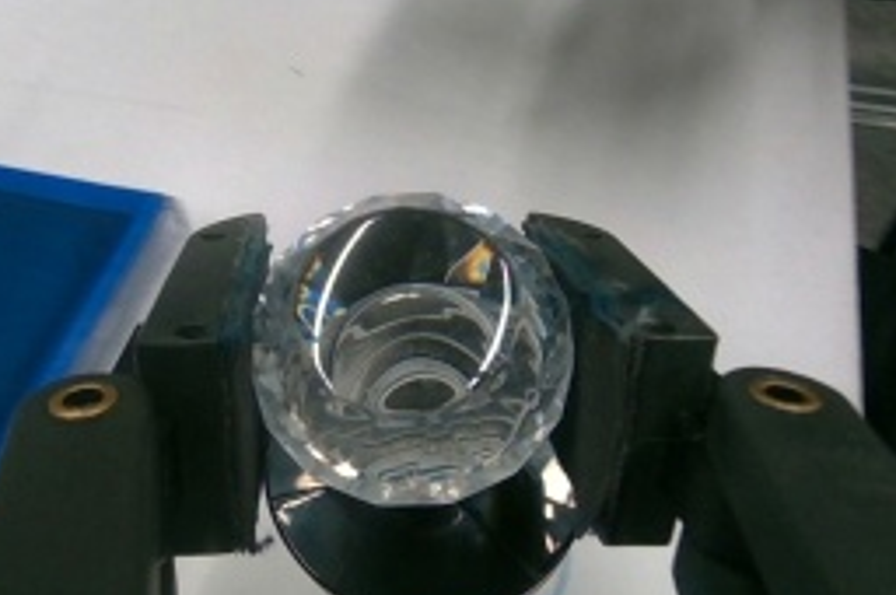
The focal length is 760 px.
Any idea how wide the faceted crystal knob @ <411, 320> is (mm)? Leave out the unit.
36
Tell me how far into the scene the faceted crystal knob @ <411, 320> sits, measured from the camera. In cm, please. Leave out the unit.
9.0
